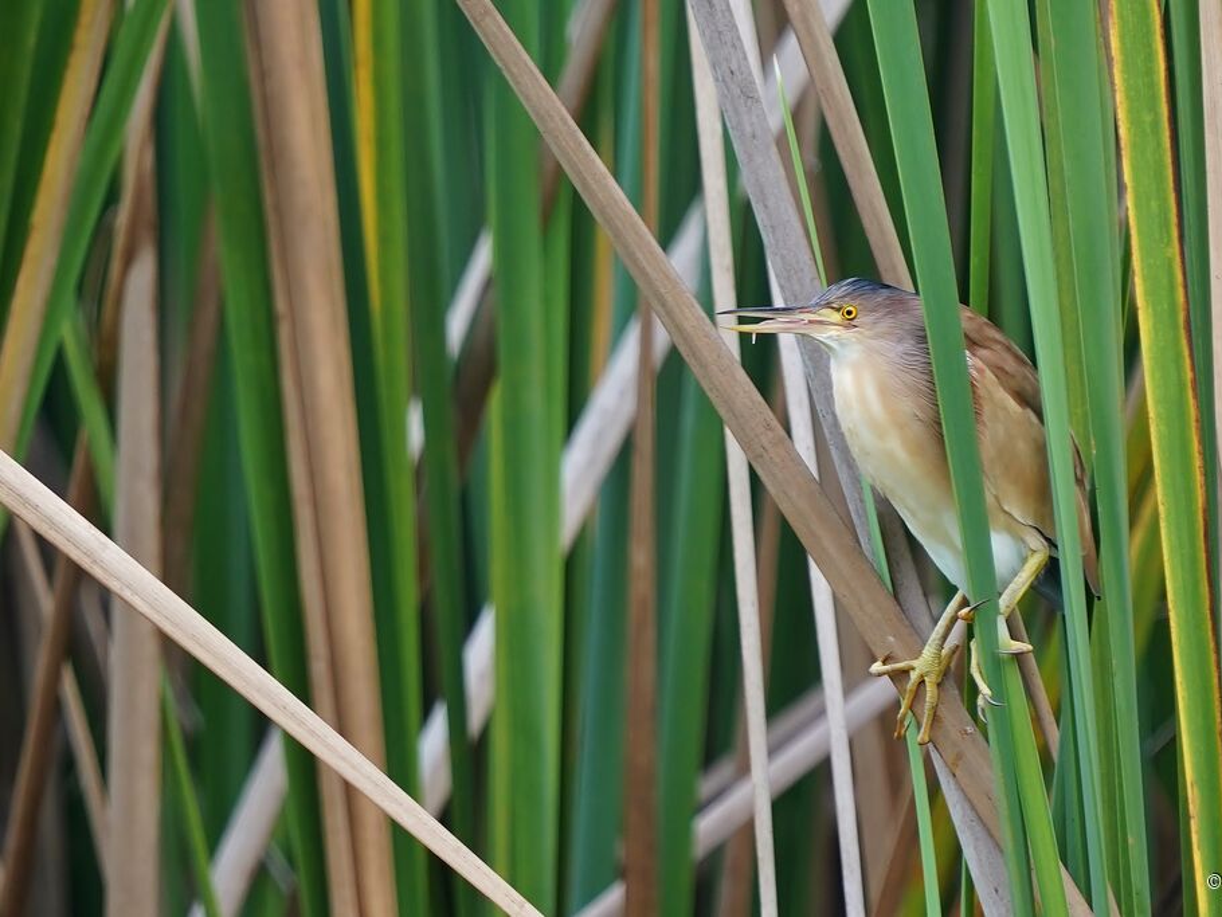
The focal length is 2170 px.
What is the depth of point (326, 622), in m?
1.002
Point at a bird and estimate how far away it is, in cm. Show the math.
Location: (920, 463)
Endpoints: (858, 278), (1027, 649)
Span in pixels = √((1027 - 858)² + (649 - 278)²) = 408 px
Physical span ≈ 17.8 cm
Depth = focal length × physical span / span in pixels = 2170 × 17.8 / 408 = 94.7 cm
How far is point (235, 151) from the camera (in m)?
0.987
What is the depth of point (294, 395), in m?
0.988
